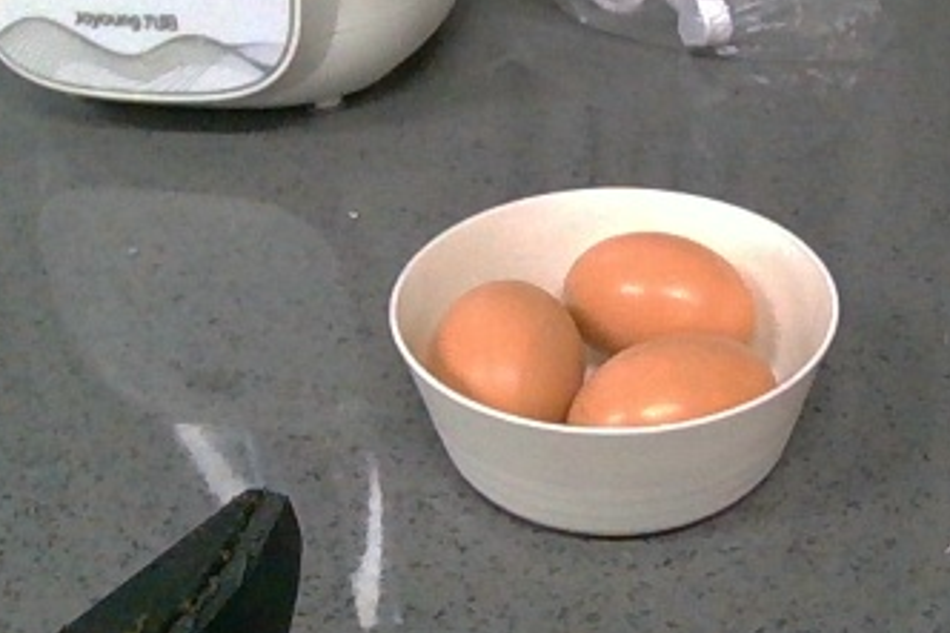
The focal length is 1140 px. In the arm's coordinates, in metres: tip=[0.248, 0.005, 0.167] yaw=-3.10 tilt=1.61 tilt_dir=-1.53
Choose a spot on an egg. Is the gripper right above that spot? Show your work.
Egg: at (673, 379)
Where the gripper would land: below the picture
Gap right in the picture ≈ -0.003 m
Gap up in the picture ≈ 0.153 m
Picture right, in the arm's axes = (cos(yaw), sin(yaw)) = (cos(-3.10), sin(-3.10)) = (-0.999, -0.042)
Picture up, in the arm's axes = (-sin(yaw), cos(yaw)) = (0.042, -0.999)
Move = gap right × picture right + gap up × picture up = -0.003 × (-0.999, -0.042) + 0.153 × (0.042, -0.999) = (0.009, -0.153) m
Goal = tip + move = (0.248, 0.005) + (0.009, -0.153) = (0.257, -0.148) m
Length of the move = √(0.009² + (-0.153)²) = 0.153 m
Lined up (within 0.02 m)? 0.153 ≥ 0.02, so no
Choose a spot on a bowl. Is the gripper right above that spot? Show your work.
Bowl: at (616, 482)
Where the gripper would land: below the picture
Gap right in the picture ≈ -0.016 m
Gap up in the picture ≈ 0.136 m
Picture right, in the arm's axes = (cos(yaw), sin(yaw)) = (cos(-3.10), sin(-3.10)) = (-0.999, -0.042)
Picture up, in the arm's axes = (-sin(yaw), cos(yaw)) = (0.042, -0.999)
Move = gap right × picture right + gap up × picture up = -0.016 × (-0.999, -0.042) + 0.136 × (0.042, -0.999) = (0.022, -0.135) m
Goal = tip + move = (0.248, 0.005) + (0.022, -0.135) = (0.270, -0.130) m
Length of the move = √(0.022² + (-0.135)²) = 0.137 m
Lined up (within 0.02 m)? 0.137 ≥ 0.02, so no
